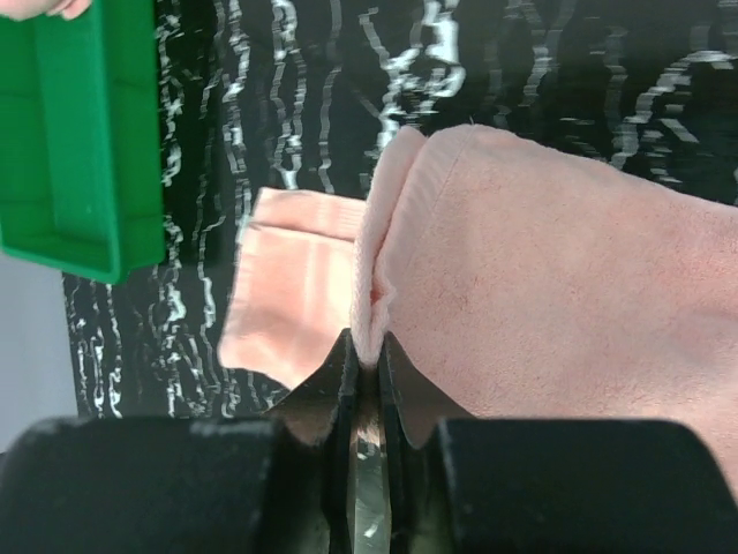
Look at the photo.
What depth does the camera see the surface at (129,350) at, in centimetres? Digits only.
54.6
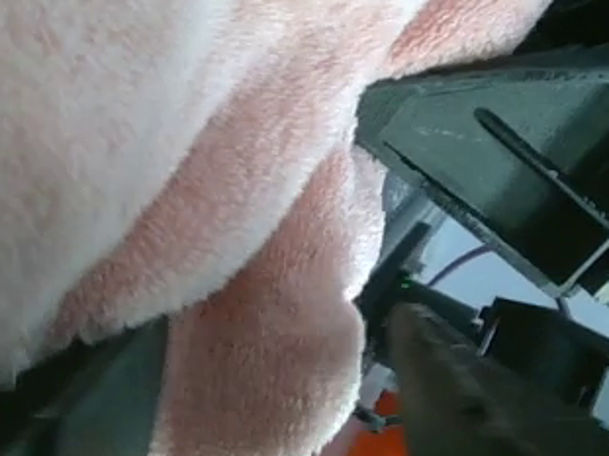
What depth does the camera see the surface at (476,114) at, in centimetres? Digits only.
18.7
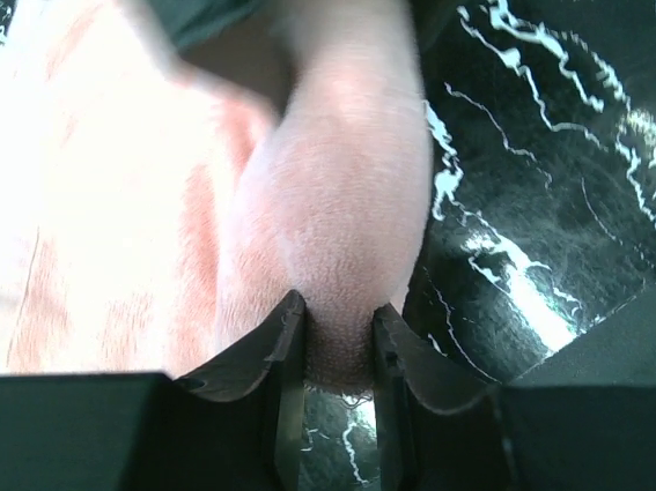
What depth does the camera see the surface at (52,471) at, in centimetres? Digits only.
3.1
